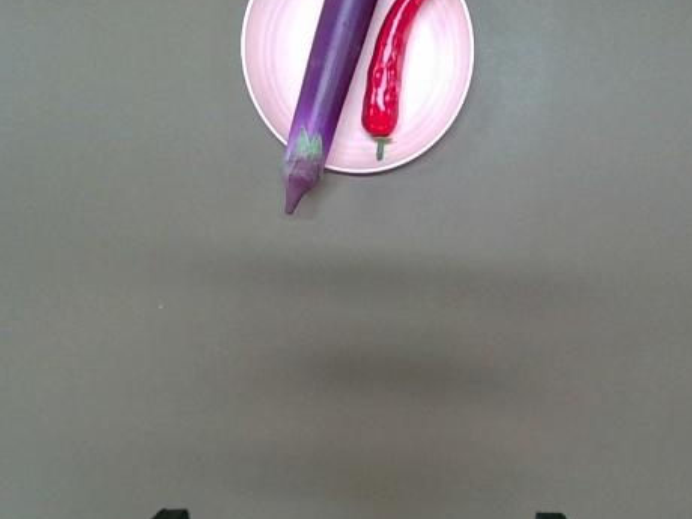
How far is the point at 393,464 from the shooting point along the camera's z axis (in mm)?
593

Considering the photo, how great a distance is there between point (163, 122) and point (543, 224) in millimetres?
364

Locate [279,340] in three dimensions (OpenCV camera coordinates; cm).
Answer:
(-6.6, 8.1, 58.4)

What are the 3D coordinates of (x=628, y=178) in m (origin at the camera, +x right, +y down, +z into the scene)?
(0.259, -0.075, 0.519)

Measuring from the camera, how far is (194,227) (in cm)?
57.5

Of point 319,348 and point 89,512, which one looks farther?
point 89,512

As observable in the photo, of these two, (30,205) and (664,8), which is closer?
(664,8)

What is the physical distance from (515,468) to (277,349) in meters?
0.274

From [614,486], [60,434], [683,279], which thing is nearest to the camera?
[683,279]

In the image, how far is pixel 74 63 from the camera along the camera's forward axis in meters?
0.562

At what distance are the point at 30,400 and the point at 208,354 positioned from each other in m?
0.199

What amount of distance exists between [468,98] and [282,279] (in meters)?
0.242

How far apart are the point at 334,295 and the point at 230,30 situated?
255 millimetres

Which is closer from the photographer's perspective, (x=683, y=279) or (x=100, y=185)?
(x=683, y=279)

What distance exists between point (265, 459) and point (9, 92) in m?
0.425

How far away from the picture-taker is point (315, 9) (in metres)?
0.522

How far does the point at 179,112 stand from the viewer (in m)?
0.558

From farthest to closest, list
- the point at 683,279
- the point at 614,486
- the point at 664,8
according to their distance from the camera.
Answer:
the point at 614,486 → the point at 683,279 → the point at 664,8

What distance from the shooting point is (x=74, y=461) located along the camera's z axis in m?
0.633

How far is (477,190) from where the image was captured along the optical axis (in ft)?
1.764

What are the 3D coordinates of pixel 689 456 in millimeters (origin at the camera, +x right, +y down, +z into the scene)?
(354, 202, 554)

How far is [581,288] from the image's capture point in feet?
1.772

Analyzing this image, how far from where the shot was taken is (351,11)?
0.481 metres
